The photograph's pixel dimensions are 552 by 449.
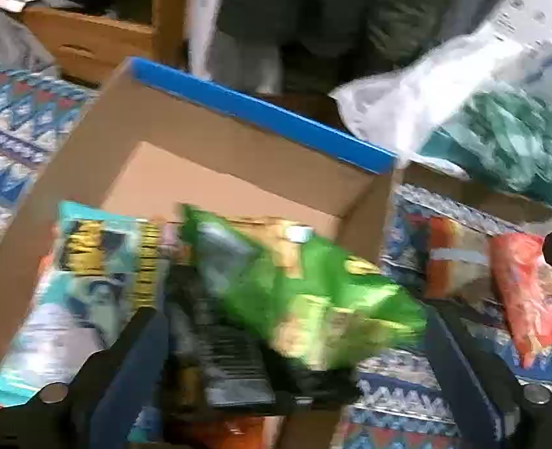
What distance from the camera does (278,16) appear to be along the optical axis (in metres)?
0.47

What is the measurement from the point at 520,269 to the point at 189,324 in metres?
0.34

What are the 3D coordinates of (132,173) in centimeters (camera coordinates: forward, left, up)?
(35.7, 13.6, 4.7)

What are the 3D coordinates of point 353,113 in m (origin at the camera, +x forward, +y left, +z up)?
(0.520, -0.105, 0.151)

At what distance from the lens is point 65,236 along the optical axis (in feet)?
0.79

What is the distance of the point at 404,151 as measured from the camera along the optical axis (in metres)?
0.49

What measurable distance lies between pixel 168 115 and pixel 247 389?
0.24 meters

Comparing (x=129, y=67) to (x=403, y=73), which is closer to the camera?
(x=129, y=67)

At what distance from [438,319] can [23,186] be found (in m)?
0.39

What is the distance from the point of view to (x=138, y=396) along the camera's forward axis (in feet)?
0.31

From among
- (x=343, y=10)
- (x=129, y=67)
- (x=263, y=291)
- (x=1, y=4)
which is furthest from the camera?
(x=1, y=4)

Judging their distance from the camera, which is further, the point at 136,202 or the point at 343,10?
the point at 343,10

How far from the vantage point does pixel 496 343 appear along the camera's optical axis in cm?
35.6

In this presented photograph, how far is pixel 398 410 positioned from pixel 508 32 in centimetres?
67.6

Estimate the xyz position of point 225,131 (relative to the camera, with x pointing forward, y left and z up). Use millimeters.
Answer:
(316, 42, 76)

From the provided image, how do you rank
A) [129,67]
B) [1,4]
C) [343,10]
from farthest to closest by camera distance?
[1,4] → [343,10] → [129,67]

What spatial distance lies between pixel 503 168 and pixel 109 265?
1.464ft

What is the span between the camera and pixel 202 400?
0.18 meters

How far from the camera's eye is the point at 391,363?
1.009 ft

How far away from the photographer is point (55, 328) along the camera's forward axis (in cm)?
19.2

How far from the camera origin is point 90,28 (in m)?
0.67

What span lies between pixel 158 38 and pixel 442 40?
1.673ft

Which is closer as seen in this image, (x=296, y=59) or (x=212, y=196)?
(x=212, y=196)
